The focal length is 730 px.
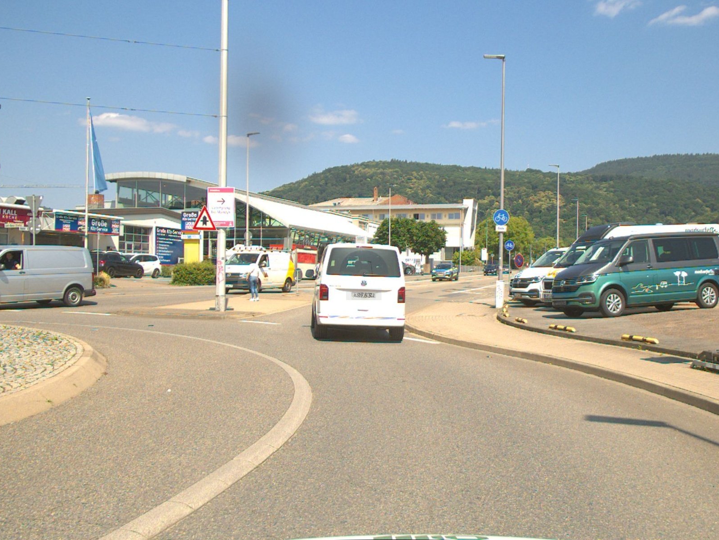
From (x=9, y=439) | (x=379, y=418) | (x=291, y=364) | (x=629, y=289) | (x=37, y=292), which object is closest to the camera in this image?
(x=9, y=439)

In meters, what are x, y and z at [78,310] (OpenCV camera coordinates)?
(-9.03, 1.24, 23.79)

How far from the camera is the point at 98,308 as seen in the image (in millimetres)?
25190

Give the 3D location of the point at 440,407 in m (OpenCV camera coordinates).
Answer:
(0.88, 1.42, 7.86)

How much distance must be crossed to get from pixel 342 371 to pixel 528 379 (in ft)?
8.66

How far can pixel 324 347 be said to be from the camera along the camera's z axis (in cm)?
1365

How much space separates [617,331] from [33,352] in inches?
419

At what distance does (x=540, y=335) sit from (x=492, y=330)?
1.67m

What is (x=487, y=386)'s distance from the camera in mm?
9421

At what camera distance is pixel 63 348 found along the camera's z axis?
10396 millimetres

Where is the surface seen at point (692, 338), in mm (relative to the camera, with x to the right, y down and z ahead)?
(5975, 1164, 12764)

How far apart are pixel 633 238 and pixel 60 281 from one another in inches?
708

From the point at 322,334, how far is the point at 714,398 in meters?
8.39

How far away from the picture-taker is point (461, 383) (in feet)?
31.7

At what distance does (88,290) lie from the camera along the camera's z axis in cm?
2560

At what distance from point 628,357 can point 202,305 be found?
58.8 feet

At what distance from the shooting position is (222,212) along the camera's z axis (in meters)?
22.8

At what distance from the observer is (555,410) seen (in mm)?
7799

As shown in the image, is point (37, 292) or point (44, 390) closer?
point (44, 390)

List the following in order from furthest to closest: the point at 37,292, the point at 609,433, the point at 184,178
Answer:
the point at 184,178 > the point at 37,292 > the point at 609,433

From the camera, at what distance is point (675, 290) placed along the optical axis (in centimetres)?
1815

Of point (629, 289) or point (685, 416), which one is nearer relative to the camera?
point (685, 416)

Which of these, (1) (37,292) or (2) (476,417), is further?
(1) (37,292)
